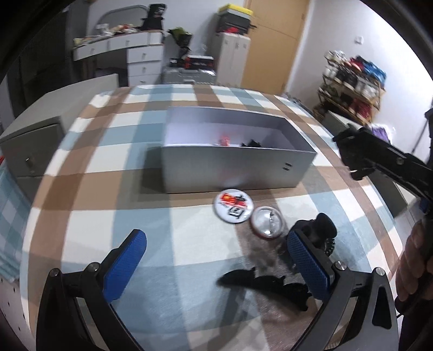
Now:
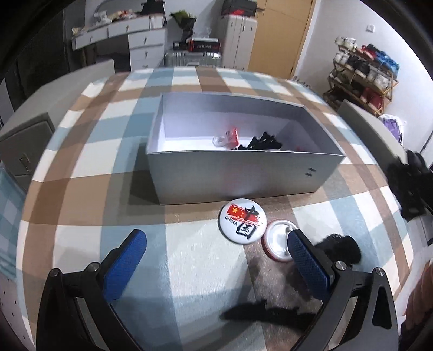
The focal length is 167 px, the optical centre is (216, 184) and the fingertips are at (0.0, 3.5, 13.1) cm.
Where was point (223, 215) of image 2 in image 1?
[217, 201]
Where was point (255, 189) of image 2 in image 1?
[243, 181]
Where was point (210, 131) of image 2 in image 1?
[206, 138]
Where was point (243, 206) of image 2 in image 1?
[233, 194]
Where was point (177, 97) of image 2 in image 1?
[178, 110]
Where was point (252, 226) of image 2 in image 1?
[240, 209]
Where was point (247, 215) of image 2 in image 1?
[236, 201]
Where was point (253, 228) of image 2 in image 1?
[242, 211]
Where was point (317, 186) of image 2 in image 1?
[296, 182]
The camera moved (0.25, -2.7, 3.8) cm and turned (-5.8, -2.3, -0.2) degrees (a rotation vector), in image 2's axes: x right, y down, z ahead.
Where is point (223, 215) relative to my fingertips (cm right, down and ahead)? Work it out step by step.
In image 1: (217, 201)
Lens distortion: small
With the camera's turn undone = (217, 201) rotated by (5.8, 2.3, 0.2) degrees = (224, 184)
Shift in y = 184 − 215 = -31 px
Pixels from centre = 184 − 184 = 0 px
Depth = (focal length × move down − pixels from centre × move ahead) ÷ shift = (167 × (-2.7) − 0 × 3.8) ÷ (-31) = (-450.9 − 0) ÷ (-31) = -450.9 ÷ (-31) = 14.5 cm
Right of the camera = (x − centre x) × depth ÷ focal length = (223 − 216) × 14.5 ÷ 167 = 0.6 cm
Down from the camera = (y − centre y) × depth ÷ focal length = (215 − 184) × 14.5 ÷ 167 = 2.7 cm
Offset = (right, down, depth) − fingertips = (0.6, 2.7, 14.5) − (0.0, 3.5, 13.1) = (0.6, -0.8, 1.4) cm
Would closing now pinch that exact spot? no
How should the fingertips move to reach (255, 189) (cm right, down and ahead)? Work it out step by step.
In image 1: (243, 181)
Lens distortion: small
With the camera's turn undone = (243, 181) rotated by (5.8, 2.3, 0.2) degrees = (250, 164)
Shift in y = 164 − 189 = -25 px
Pixels from centre = 164 − 184 = -20 px
Depth = (focal length × move down − pixels from centre × move ahead) ÷ shift = (167 × (-2.7) − (-20) × 3.8) ÷ (-25) = (-450.9 − (-76)) ÷ (-25) = -374.9 ÷ (-25) = 15.0 cm
Right of the camera = (x − centre x) × depth ÷ focal length = (255 − 216) × 15.0 ÷ 167 = 3.5 cm
Down from the camera = (y − centre y) × depth ÷ focal length = (189 − 184) × 15.0 ÷ 167 = 0.4 cm
Offset = (right, down, depth) − fingertips = (3.5, 0.4, 15.0) − (0.0, 3.5, 13.1) = (3.5, -3.1, 1.9) cm
Would closing now pinch that exact spot? no
